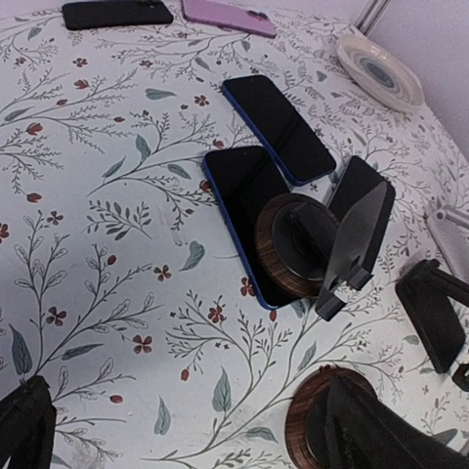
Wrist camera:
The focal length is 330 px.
Is it a move to the right to line the TCP up with the small dark phone at (81, 15)?
[a] No
[b] Yes

[a] No

Is the small dark phone at (81, 15) higher or lower than the gripper's aim point in the wrist camera, and by what distance?
[a] down 0.19m
[b] up 0.19m

[b] up 0.19m

Along the gripper's forward direction, how far do the fingertips have left to the small dark phone at (81, 15)?
[a] 0.78m
[b] 0.19m
[c] 0.38m

[c] 0.38m

Tell me the sideways offset of the round wood-rimmed phone stand at (290, 261) relative to the end effector.
[a] left 0.08m
[b] right 0.08m

[b] right 0.08m

